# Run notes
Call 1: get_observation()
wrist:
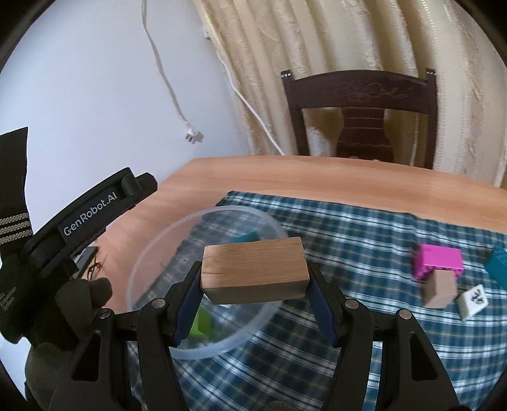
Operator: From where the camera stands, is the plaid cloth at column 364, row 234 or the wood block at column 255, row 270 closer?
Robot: The wood block
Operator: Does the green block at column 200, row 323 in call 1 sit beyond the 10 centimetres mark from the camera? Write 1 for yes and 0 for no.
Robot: 1
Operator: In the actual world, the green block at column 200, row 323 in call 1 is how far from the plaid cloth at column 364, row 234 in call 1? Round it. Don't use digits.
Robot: Twenty-two centimetres
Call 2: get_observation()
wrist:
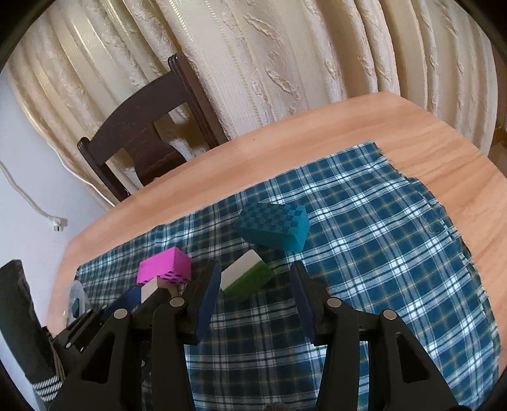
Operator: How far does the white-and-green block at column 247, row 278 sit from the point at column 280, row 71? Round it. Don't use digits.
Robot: Fifty-four centimetres
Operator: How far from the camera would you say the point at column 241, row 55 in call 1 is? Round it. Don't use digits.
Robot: Fifty-two centimetres
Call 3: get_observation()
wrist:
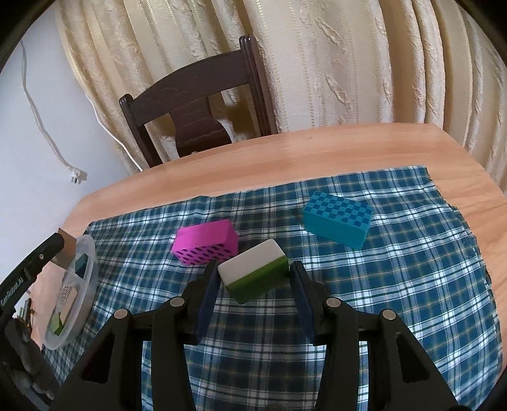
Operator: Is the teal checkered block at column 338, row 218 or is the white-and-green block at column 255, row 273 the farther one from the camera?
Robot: The teal checkered block
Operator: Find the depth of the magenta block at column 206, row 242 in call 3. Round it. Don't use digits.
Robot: Seventeen centimetres
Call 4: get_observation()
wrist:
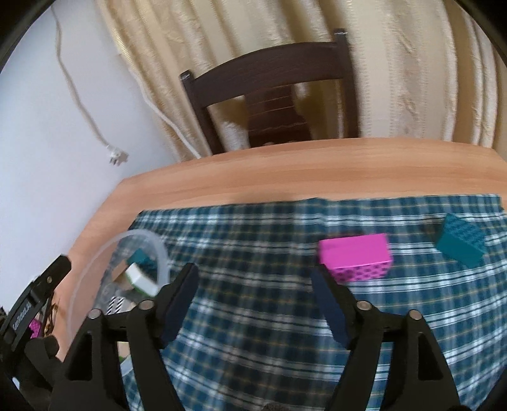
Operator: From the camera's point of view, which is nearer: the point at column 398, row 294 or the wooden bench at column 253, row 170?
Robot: The point at column 398, row 294
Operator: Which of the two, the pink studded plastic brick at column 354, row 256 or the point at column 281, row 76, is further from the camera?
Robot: The point at column 281, row 76
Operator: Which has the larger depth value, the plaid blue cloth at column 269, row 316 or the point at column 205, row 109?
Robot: The point at column 205, row 109
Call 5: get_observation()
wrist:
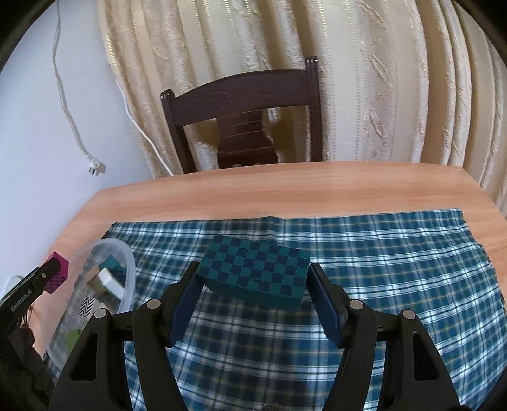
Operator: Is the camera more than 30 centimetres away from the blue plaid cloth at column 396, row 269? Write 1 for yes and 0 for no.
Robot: 0
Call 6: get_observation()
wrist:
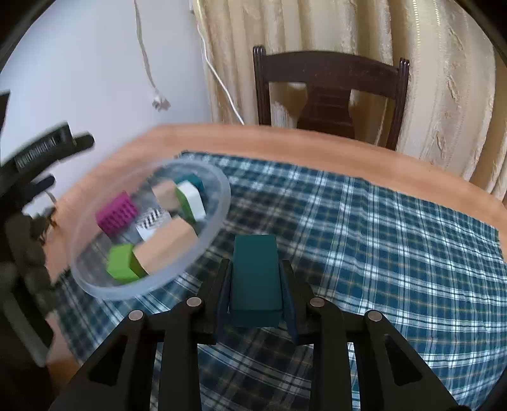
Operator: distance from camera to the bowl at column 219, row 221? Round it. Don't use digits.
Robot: Seventeen centimetres
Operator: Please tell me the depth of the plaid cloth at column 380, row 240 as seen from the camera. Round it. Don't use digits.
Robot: Seventeen centimetres
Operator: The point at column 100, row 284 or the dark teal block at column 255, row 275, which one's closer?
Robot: The dark teal block at column 255, row 275
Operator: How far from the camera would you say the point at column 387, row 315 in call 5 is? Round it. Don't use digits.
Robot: Six centimetres
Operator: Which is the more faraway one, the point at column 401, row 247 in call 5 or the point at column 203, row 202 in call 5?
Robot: The point at column 203, row 202 in call 5
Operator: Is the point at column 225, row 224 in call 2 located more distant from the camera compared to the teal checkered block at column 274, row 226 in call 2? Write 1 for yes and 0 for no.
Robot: 1
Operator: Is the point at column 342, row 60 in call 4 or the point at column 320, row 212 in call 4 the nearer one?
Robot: The point at column 320, row 212 in call 4
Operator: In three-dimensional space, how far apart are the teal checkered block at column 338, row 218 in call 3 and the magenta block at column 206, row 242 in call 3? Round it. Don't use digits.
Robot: Twelve centimetres
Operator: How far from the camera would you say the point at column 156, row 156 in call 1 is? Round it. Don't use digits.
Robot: Fifty-seven centimetres
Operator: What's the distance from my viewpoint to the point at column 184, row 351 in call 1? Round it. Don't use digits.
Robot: Thirteen centimetres
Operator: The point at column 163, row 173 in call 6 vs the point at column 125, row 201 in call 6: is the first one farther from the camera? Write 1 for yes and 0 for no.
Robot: 1
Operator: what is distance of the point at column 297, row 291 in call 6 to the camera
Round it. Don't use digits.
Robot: Nine centimetres
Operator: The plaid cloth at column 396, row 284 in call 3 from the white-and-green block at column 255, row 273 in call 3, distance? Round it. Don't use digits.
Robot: Twelve centimetres
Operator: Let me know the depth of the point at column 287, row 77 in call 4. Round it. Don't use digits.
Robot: Thirty-two centimetres
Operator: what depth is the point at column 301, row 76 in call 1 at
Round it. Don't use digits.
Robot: Forty-five centimetres
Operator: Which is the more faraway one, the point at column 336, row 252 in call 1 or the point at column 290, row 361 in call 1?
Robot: The point at column 336, row 252 in call 1
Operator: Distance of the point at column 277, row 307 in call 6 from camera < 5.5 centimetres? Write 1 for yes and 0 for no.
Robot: 0
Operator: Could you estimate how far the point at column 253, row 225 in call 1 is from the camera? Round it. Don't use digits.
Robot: Twenty-eight centimetres
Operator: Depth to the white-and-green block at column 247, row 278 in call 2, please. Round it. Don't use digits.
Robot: Fourteen centimetres
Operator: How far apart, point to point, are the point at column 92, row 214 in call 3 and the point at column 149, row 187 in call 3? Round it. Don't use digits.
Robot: Twenty-one centimetres
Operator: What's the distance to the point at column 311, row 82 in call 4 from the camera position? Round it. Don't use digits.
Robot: Forty-four centimetres
